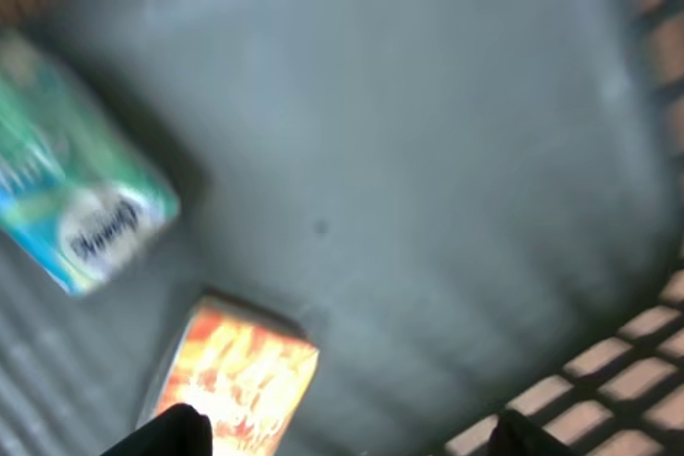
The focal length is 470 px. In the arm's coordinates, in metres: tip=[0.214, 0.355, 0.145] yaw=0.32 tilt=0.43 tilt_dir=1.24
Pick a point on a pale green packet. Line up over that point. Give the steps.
Pale green packet: pixel (10, 131)
Where the gripper would land: (271, 307)
Offset right in the picture ≈ -0.087 m
Offset up in the picture ≈ 0.069 m
Picture right, in the arm's axes = (cos(yaw), sin(yaw)) = (cos(0.32), sin(0.32)) = (0.949, 0.315)
Picture up, in the arm's axes = (-sin(yaw), cos(yaw)) = (-0.315, 0.949)
Move = offset right × picture right + offset up × picture up = -0.087 × (0.949, 0.315) + 0.069 × (-0.315, 0.949) = (-0.104, 0.038) m
New position = tip + move = (0.214, 0.355) + (-0.104, 0.038) = (0.110, 0.393) m
Distance to move = √((-0.104)² + 0.038²) = 0.111 m
Already lined up (within 0.02 m)? 0.111 ≥ 0.02, so no
